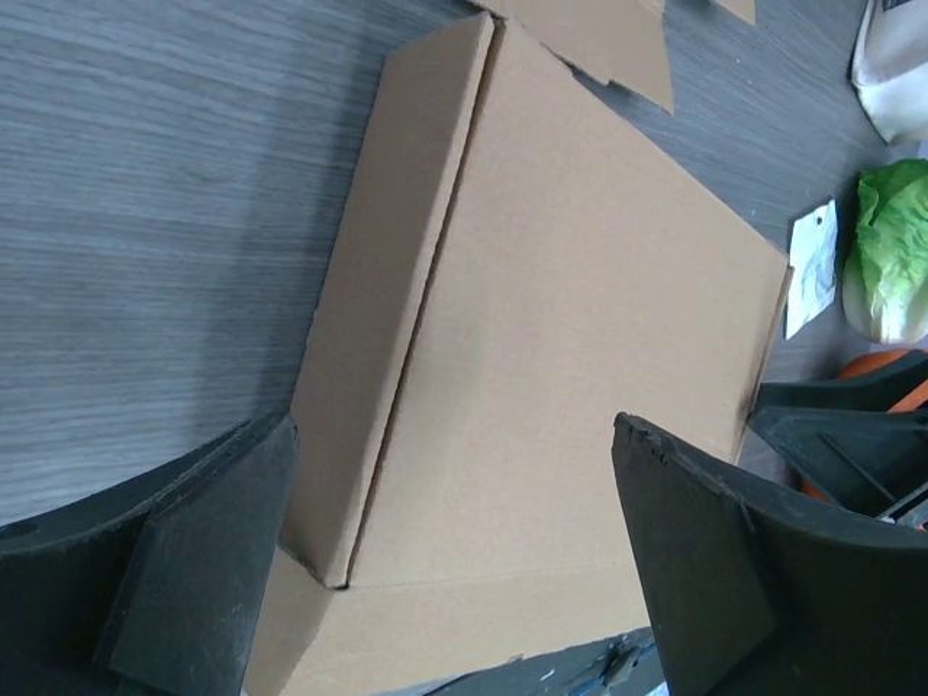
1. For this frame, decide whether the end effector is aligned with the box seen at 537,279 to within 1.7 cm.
Nope
